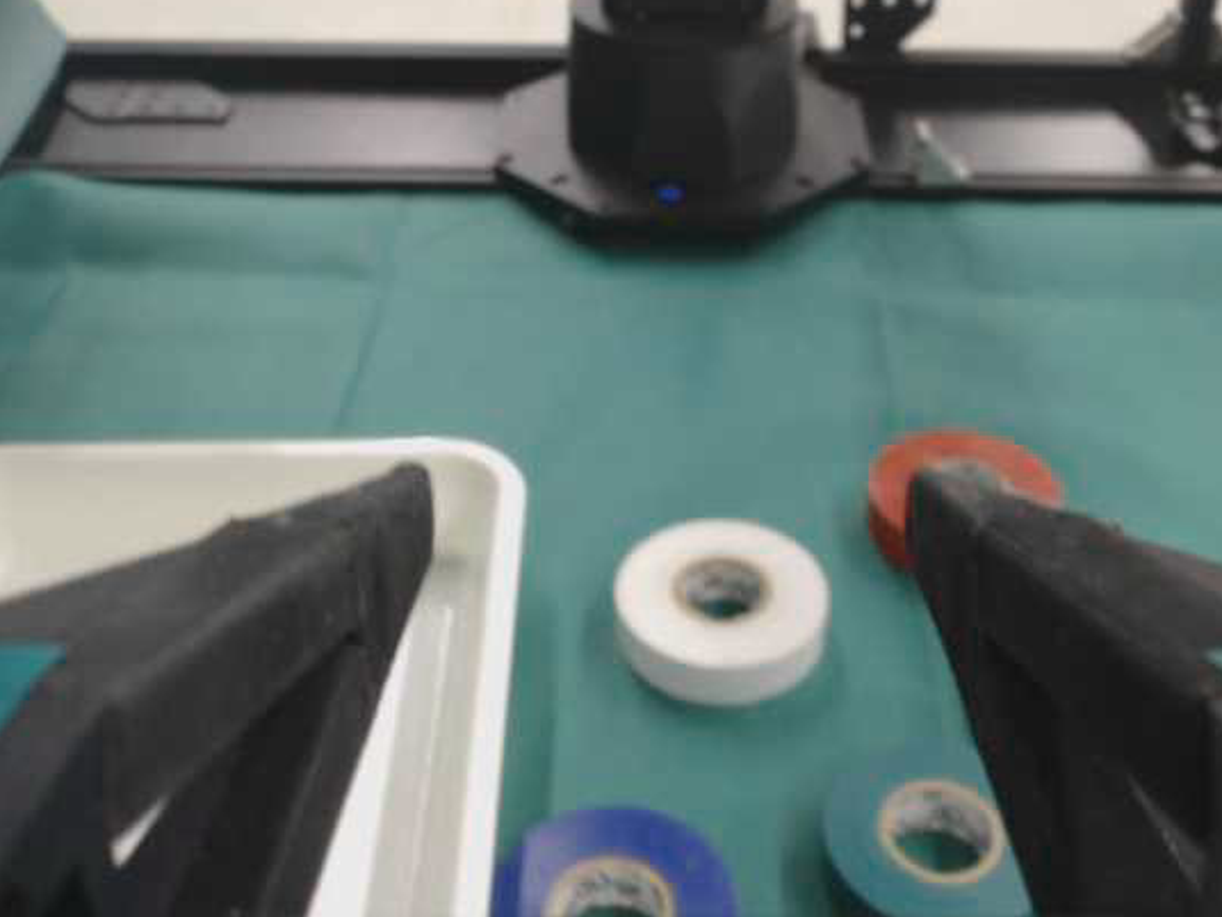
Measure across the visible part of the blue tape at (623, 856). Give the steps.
Physical size ≈ 2.9 cm
Opposite edges: (614, 808), (614, 906)
Apparent size = 906 - 808 = 98 px
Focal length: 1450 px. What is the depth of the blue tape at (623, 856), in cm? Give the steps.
Distance from the camera = focal length * physical size / apparent size = 1450 * 2.9 / 98 = 42.9 cm
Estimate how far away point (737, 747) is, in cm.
48.9
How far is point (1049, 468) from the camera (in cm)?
61.1
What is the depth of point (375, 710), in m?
0.138
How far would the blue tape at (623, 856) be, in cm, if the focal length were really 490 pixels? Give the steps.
Distance from the camera = focal length * physical size / apparent size = 490 * 2.9 / 98 = 14.5 cm
